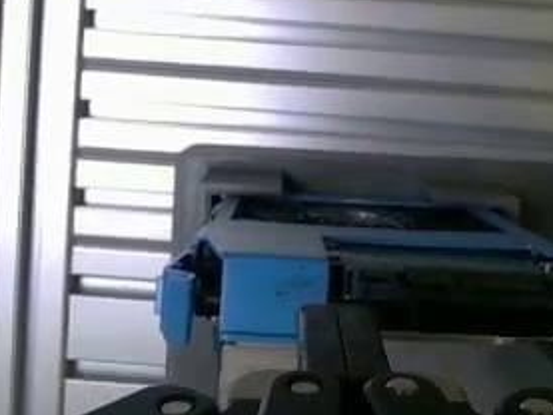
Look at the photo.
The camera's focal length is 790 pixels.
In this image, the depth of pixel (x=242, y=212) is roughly 28.8cm.
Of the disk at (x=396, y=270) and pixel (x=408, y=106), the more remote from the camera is pixel (x=408, y=106).
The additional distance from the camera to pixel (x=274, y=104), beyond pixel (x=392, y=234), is 11.0cm.
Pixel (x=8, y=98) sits 34.9cm from the camera.
